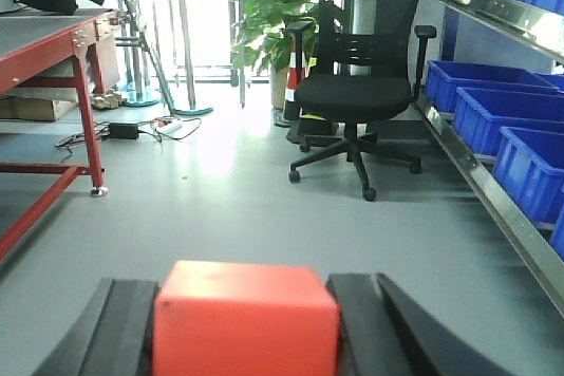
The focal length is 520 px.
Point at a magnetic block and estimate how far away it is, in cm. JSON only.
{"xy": [244, 343], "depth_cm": 8.7}
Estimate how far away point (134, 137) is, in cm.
301.1
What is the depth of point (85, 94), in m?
2.19
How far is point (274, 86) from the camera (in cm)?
332.2
